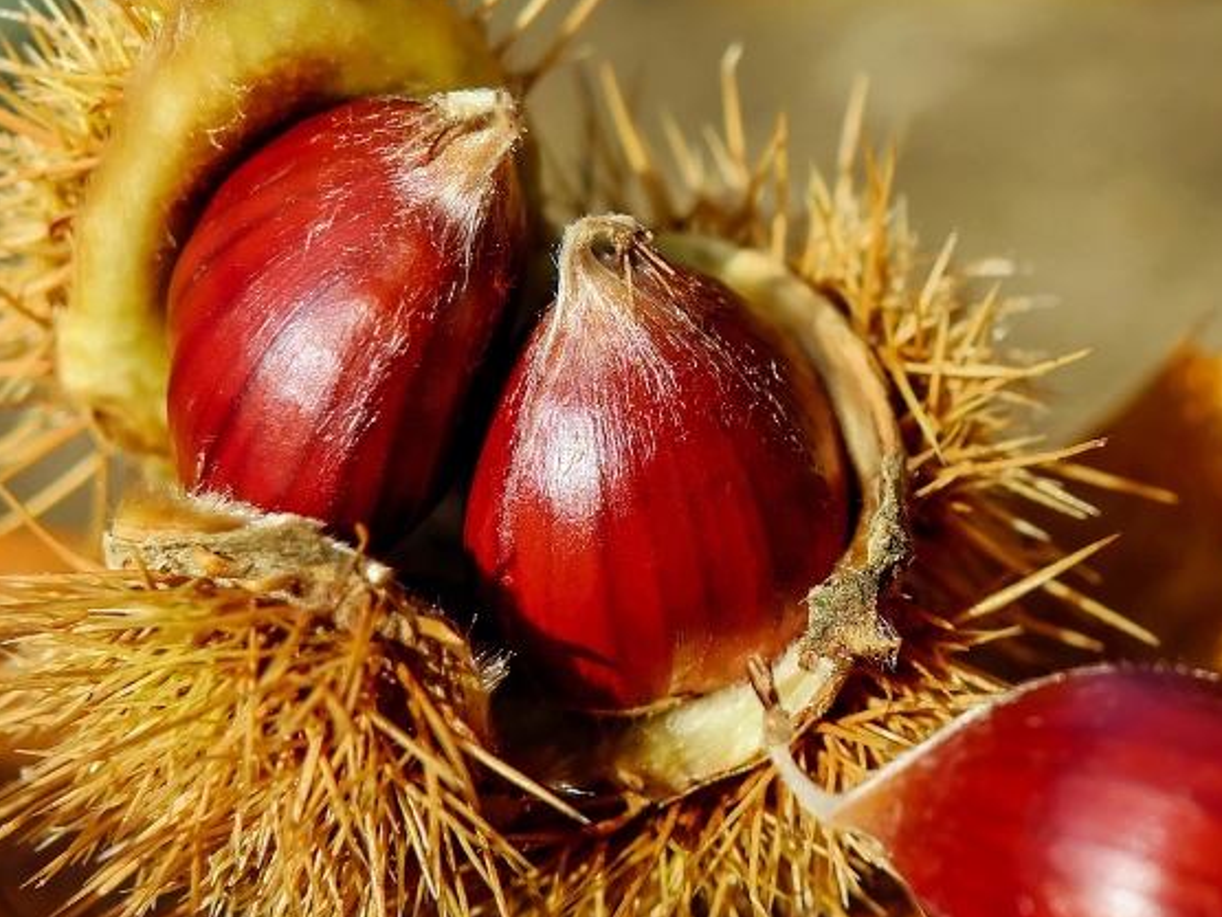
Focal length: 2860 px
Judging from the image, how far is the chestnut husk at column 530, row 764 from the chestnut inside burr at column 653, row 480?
2.0 centimetres
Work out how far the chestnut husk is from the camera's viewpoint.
16.9 centimetres
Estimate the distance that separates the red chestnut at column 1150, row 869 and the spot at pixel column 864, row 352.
4.6 centimetres
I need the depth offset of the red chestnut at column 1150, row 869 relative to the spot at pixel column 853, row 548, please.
-2.8 centimetres
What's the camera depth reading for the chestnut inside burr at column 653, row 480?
16.1 centimetres
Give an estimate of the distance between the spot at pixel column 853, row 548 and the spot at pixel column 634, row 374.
2.0 centimetres
